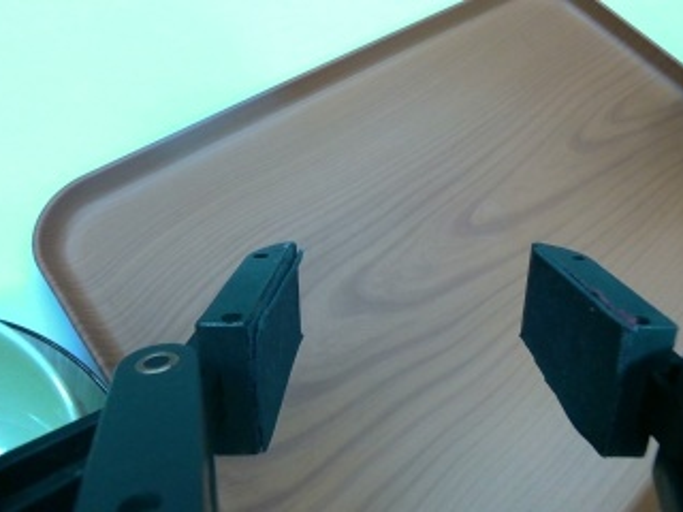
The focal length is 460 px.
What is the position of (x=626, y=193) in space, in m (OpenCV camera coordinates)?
(0.164, -0.036, 0.256)

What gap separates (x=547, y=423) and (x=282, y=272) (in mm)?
160

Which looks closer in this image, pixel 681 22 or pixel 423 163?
pixel 423 163

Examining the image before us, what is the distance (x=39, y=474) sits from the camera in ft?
0.214

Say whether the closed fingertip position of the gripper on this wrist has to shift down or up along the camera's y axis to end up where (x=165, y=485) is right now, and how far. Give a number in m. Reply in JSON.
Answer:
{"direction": "down", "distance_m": 0.017}

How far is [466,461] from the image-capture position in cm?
18.7

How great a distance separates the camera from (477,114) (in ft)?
0.892

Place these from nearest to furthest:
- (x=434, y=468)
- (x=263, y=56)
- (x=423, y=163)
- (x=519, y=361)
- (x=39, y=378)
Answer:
(x=39, y=378) → (x=434, y=468) → (x=519, y=361) → (x=423, y=163) → (x=263, y=56)

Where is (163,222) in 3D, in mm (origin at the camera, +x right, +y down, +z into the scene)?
(-83, -15, 222)

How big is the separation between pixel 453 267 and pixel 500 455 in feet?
0.284

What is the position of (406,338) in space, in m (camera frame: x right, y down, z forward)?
(0.030, 0.037, 0.207)

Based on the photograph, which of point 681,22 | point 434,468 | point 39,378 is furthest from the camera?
point 681,22

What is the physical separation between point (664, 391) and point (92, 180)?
0.754ft

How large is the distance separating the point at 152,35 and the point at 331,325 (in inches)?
8.06

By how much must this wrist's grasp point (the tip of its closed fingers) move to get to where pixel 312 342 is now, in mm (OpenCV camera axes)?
(-29, 30, 90)

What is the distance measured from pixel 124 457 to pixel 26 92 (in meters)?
0.262

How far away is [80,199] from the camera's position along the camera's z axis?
0.719 ft

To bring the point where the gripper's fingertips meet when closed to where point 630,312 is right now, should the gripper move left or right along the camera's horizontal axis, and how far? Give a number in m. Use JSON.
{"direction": "right", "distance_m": 0.030}

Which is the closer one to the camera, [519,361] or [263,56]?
[519,361]

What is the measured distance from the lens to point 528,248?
0.767ft

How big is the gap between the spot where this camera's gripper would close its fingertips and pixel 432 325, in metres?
0.105

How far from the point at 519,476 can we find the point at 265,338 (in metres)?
0.157

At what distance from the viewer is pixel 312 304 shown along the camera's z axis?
0.211 m

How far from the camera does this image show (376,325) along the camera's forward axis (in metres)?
0.209

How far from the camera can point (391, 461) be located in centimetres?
18.5

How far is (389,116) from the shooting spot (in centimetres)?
26.5

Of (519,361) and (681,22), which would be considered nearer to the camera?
(519,361)
